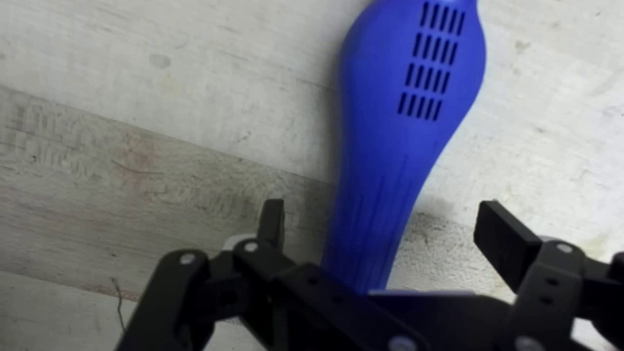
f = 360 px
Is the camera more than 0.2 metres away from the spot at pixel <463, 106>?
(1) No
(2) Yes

1

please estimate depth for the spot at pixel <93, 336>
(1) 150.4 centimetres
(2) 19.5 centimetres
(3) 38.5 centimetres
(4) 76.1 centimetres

2

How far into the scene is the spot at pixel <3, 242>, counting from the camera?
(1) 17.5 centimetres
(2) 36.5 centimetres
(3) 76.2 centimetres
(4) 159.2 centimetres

1

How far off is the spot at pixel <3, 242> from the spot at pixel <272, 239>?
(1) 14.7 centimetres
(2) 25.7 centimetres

1

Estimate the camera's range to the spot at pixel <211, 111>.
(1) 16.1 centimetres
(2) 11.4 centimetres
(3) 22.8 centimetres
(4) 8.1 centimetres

1

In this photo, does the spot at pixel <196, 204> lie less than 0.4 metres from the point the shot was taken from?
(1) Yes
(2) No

1

